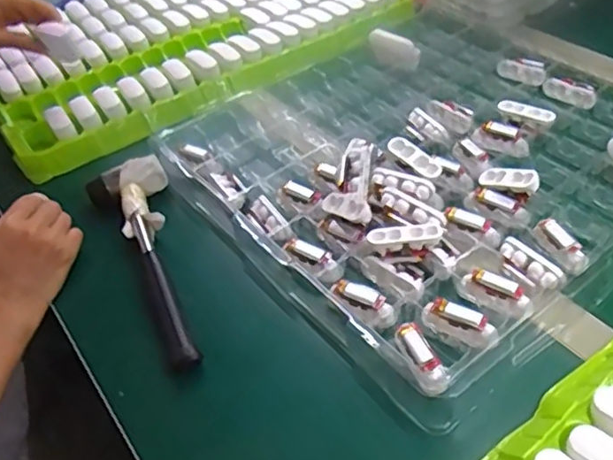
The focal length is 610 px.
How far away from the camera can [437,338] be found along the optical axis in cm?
47.0

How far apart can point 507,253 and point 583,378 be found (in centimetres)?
12.5

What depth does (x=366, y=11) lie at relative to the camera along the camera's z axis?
84.3cm

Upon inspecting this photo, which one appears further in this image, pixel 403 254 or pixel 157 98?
pixel 157 98

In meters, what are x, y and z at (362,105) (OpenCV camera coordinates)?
(0.066, -0.146, 0.713)

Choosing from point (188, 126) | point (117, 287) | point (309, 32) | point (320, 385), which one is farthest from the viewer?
point (309, 32)

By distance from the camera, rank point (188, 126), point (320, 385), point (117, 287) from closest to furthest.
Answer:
point (320, 385), point (117, 287), point (188, 126)

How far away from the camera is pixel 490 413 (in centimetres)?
45.6

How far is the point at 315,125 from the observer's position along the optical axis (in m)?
0.697

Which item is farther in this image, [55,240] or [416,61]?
[416,61]

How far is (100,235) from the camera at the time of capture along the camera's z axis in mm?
609

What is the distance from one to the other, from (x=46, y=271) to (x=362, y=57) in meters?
0.457

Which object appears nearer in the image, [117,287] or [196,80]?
[117,287]

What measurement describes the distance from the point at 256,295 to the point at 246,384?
3.59 inches

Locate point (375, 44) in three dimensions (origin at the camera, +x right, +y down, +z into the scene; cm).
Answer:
(8.6, -23.1, 75.6)

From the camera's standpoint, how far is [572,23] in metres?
0.800

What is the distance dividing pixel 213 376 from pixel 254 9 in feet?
1.836

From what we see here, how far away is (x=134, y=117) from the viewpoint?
2.399 ft

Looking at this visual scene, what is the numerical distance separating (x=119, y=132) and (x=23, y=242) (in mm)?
210

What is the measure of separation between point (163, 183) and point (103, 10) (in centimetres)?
39.0

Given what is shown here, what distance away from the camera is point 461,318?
0.472 m

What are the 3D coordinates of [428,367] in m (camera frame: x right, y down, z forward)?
(0.090, 0.102, 0.447)

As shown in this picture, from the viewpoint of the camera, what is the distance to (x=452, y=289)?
0.507 metres
